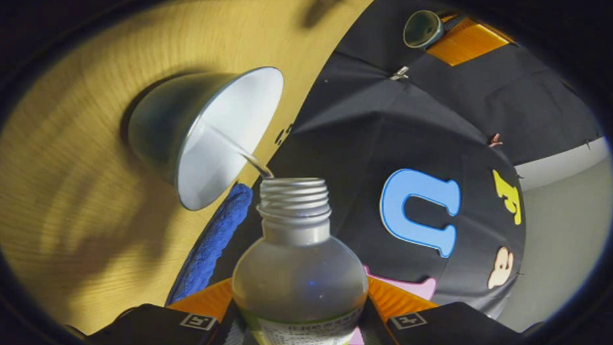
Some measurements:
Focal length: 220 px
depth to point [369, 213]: 58.3 centimeters.
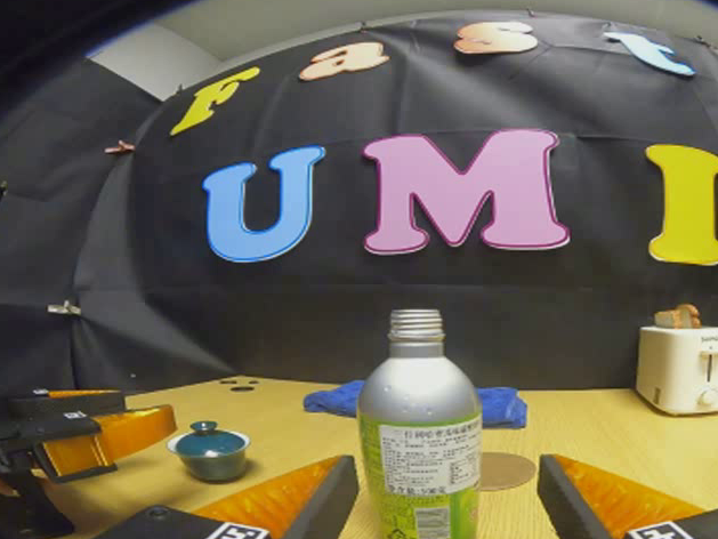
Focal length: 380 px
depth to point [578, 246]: 59.7 centimeters.
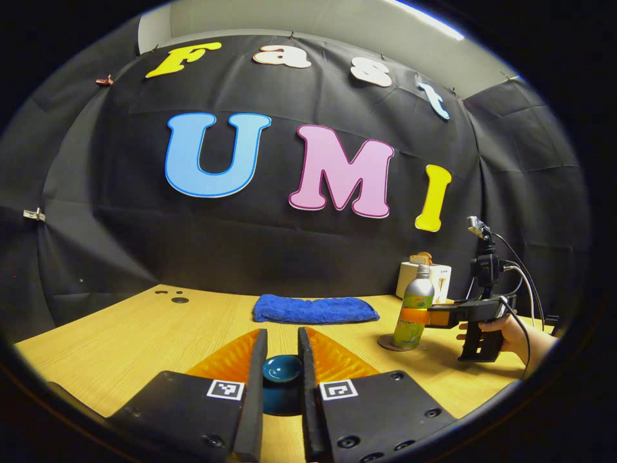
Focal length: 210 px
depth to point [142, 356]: 17.5 centimeters.
